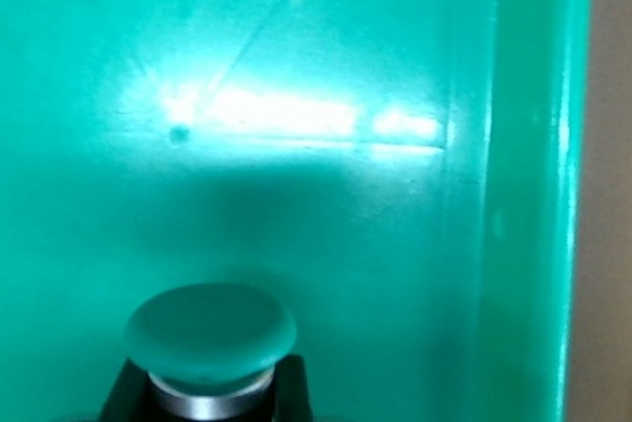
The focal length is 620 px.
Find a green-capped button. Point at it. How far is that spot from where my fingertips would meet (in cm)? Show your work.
Where the fingertips would meet: at (218, 393), depth ~ 16.4 cm
Green-capped button: at (208, 334), depth ~ 14.4 cm
Forward = object depth - fingertip depth = 14.4 - 16.4 = -2.0 cm
Right of the fingertips ~ -0.1 cm
Down from the fingertips ~ -2.1 cm
Distance = sqrt(forward**2 + right**2 + down**2) = sqrt((-2.0)**2 + (-0.1)**2 + (-2.1)**2) = 2.9 cm
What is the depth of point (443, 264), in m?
0.212
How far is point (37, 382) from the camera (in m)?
0.216
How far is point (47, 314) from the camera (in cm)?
21.6
